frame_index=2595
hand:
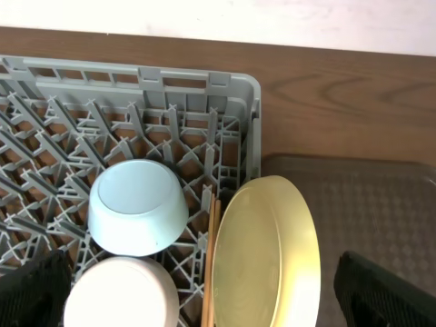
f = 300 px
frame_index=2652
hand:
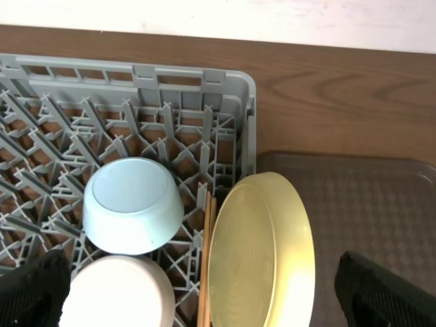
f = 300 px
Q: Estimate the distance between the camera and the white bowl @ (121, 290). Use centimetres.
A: Approx. 28.0 cm.
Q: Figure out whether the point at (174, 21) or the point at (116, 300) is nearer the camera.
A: The point at (116, 300).
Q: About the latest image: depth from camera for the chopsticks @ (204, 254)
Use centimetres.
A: Approx. 36.8 cm.
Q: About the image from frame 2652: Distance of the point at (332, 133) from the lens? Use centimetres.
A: Approx. 48.6 cm.
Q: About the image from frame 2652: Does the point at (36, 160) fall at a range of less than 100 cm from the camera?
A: Yes.
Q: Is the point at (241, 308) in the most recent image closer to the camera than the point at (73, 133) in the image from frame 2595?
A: Yes.
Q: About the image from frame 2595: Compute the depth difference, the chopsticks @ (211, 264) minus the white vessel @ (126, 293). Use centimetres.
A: Approx. 8.6 cm.
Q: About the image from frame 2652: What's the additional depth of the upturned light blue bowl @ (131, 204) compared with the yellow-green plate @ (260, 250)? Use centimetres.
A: Approx. 5.2 cm.
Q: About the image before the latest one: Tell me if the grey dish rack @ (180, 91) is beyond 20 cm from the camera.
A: Yes.
